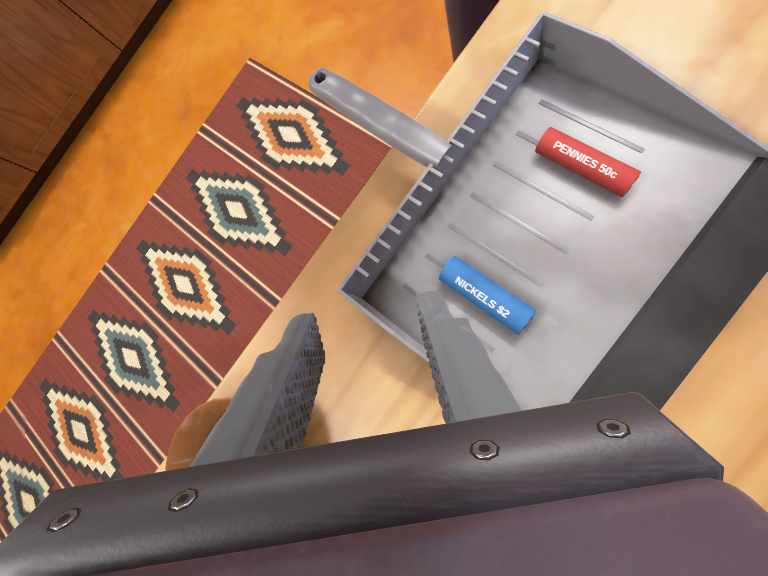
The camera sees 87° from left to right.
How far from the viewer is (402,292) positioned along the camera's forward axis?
321 mm

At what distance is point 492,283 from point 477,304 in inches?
0.72

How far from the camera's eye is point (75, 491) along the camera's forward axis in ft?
0.242

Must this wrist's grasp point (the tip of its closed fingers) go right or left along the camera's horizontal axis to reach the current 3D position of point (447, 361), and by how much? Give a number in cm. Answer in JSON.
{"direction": "right", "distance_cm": 2.5}

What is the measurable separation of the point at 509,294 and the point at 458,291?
0.036 m

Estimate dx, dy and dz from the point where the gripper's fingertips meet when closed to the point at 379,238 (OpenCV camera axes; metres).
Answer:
(0.003, -0.053, 0.102)

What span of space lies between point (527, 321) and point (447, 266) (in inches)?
2.65

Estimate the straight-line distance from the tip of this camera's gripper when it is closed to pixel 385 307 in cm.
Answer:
13.9

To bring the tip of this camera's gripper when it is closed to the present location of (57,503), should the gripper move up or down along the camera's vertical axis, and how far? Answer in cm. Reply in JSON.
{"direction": "down", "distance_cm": 2.1}

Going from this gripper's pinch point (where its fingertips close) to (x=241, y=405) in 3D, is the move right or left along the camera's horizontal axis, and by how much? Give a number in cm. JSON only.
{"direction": "left", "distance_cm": 3.4}

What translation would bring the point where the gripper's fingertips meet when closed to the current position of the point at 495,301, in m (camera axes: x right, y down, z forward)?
(0.084, -0.008, 0.095)

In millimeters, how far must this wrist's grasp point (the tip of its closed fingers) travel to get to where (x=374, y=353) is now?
142

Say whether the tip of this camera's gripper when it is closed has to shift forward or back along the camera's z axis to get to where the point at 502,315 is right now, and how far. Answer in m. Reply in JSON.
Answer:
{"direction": "forward", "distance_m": 0.093}

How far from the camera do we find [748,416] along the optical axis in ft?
0.822

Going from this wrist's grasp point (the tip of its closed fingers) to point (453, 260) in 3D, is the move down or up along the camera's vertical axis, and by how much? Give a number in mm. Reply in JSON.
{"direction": "up", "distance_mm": 38}

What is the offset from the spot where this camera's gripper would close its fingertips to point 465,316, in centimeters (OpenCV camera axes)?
(6.8, 0.4, 12.0)

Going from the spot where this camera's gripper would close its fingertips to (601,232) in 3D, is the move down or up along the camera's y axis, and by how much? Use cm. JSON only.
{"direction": "up", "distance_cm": 5.8}

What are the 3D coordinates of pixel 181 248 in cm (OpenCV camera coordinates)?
(-74.1, -14.5, 146.7)

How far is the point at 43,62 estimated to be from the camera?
4.739 feet

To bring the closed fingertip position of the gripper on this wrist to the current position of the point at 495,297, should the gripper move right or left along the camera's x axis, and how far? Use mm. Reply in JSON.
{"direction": "right", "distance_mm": 84}
